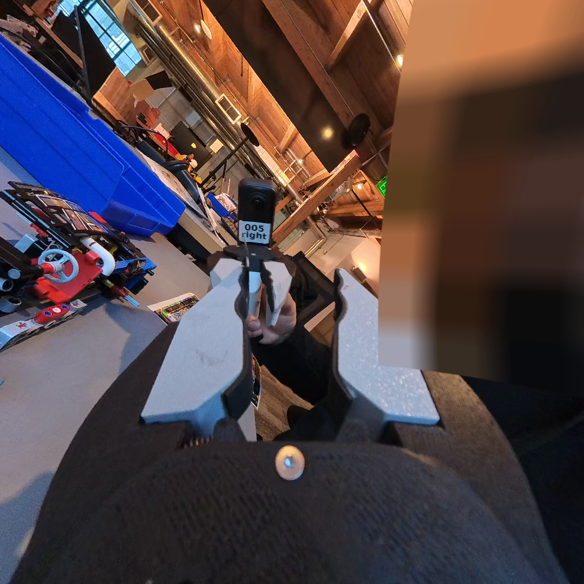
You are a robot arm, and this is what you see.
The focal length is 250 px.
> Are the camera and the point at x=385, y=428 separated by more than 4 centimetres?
yep
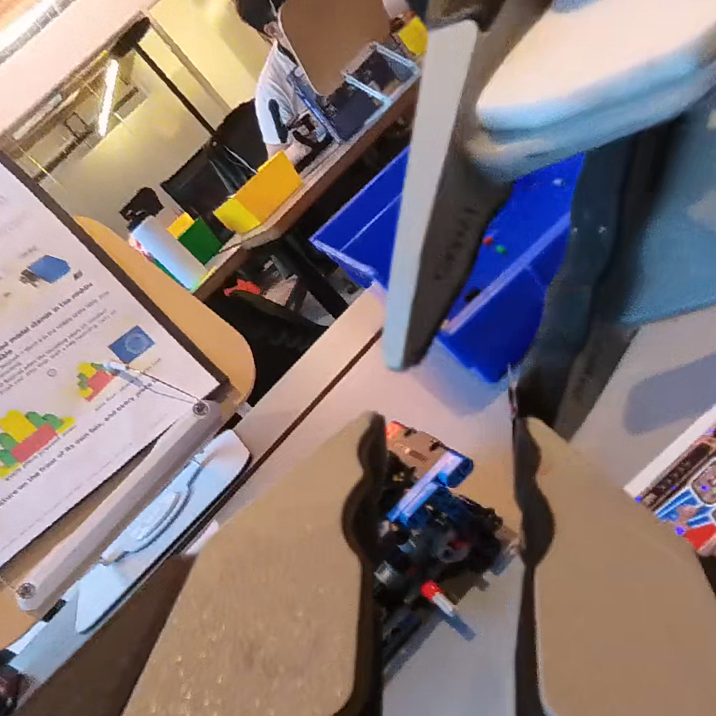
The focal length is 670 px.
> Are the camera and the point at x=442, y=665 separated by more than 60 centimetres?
nope
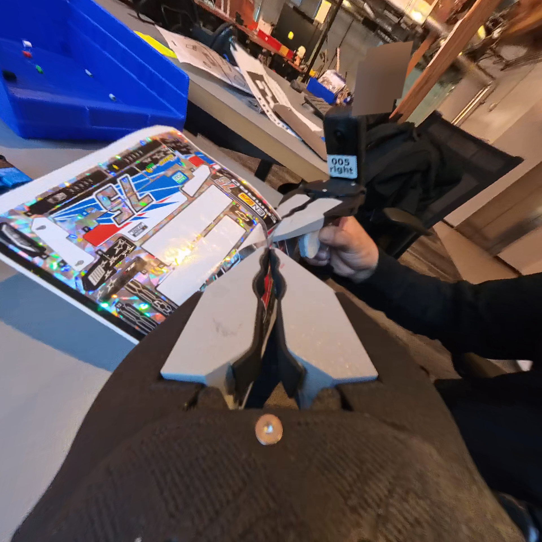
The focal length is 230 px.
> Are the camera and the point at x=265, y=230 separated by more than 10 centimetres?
yep
